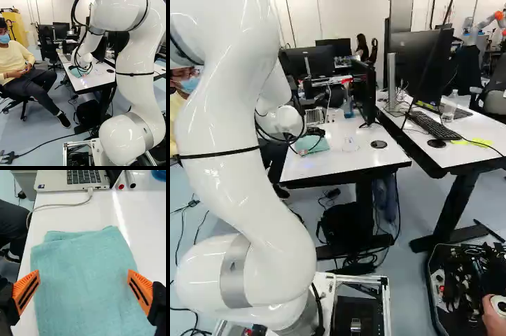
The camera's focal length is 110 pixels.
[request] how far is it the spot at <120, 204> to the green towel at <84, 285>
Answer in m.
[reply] 0.240
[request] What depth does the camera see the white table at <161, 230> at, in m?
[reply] 0.262
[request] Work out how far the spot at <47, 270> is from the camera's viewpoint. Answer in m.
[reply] 0.197
